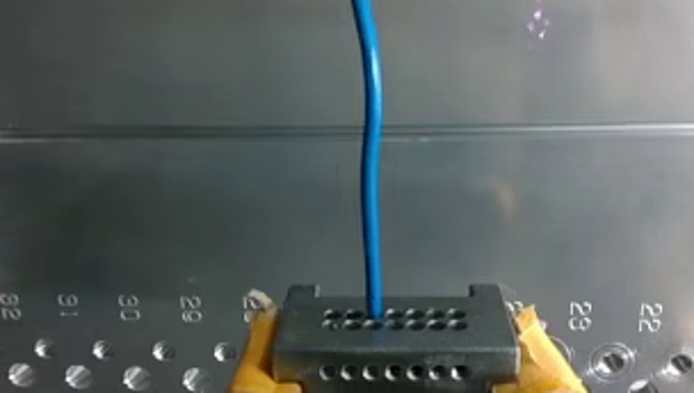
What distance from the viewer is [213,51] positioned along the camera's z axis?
0.648 feet

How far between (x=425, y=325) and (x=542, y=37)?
97mm

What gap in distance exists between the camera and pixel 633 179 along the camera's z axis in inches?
7.43

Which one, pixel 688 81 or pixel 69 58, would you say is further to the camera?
pixel 69 58

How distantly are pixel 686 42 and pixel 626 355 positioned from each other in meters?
0.091

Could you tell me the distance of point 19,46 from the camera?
0.205 m

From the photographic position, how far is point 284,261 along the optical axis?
210mm

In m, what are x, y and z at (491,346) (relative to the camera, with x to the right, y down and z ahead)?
(0.025, 0.026, 0.115)

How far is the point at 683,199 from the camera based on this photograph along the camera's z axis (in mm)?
188

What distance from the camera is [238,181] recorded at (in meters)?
0.206

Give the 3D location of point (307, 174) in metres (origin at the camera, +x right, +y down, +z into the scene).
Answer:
(-0.012, -0.006, 0.202)

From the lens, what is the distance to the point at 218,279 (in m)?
0.214

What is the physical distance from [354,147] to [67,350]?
0.385 ft

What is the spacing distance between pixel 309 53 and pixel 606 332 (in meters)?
0.119

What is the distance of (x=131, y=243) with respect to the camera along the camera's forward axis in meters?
0.215

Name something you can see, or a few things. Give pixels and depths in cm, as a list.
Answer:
- orange-tabbed fork clip [398,343]: 11.7 cm

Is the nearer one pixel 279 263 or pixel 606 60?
pixel 606 60
